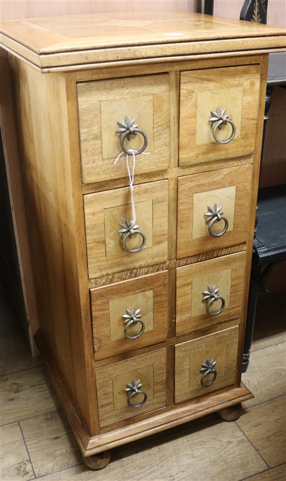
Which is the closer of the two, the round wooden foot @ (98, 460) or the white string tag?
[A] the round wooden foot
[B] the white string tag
[B]
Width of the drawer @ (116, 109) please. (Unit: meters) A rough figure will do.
0.2 meters
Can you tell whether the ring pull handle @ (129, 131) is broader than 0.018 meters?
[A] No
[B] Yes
[B]
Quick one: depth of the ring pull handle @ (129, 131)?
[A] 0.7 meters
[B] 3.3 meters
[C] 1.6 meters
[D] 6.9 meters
[C]
